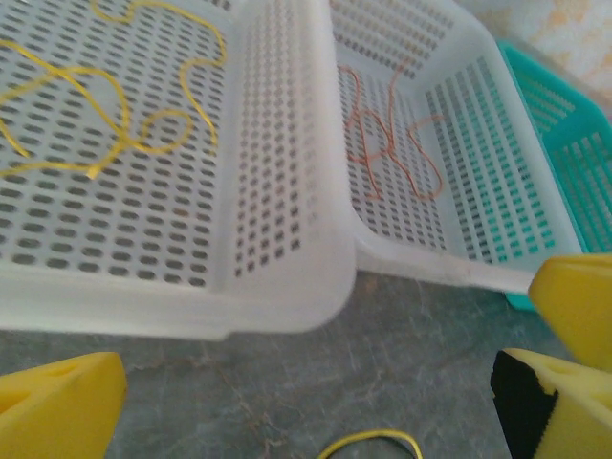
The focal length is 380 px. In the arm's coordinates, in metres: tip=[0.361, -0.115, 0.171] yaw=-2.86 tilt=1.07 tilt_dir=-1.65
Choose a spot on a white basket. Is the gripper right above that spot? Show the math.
White basket: pixel (192, 243)
Where the gripper would land: (161, 409)
Gap right in the image ≈ 0.001 m
Gap up in the image ≈ 0.101 m
Image right, in the arm's axes = (cos(yaw), sin(yaw)) = (cos(-2.86), sin(-2.86)) = (-0.961, -0.278)
Image up, in the arm's axes = (-sin(yaw), cos(yaw)) = (0.278, -0.961)
Move = gap right × image right + gap up × image up = 0.001 × (-0.961, -0.278) + 0.101 × (0.278, -0.961) = (0.027, -0.097) m
Goal = tip + move = (0.361, -0.115) + (0.027, -0.097) = (0.388, -0.212) m
Distance to move = √(0.027² + (-0.097)²) = 0.101 m
Lined up (within 0.02 m)? 0.101 ≥ 0.02, so no
